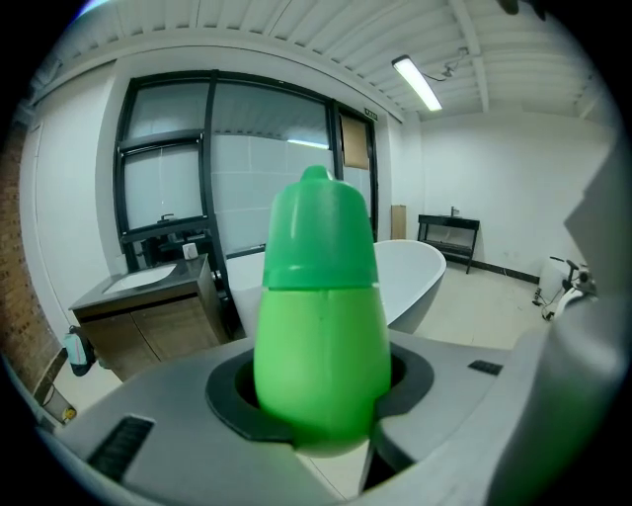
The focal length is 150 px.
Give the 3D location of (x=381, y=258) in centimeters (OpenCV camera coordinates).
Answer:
(56.4, 7.3, 125.2)

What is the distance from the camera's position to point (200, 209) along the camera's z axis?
3.771ft

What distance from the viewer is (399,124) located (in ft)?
6.993

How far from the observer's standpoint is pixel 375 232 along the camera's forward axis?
266.9cm

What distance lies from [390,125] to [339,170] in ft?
4.648

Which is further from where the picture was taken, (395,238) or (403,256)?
(395,238)

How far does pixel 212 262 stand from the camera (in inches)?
52.23

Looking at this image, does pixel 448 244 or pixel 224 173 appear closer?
pixel 224 173

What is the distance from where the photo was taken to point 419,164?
223.1cm

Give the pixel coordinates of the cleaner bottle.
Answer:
(322, 317)

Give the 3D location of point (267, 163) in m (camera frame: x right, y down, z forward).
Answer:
(-0.542, -0.934, 1.434)

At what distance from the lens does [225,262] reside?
54.41 inches

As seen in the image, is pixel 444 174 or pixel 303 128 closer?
pixel 303 128

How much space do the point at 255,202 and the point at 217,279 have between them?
91.0 centimetres

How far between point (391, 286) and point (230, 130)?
7.001ft

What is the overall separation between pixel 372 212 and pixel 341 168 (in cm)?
103.6

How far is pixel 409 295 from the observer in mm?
1037

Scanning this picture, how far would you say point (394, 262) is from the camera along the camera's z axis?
1.208 meters
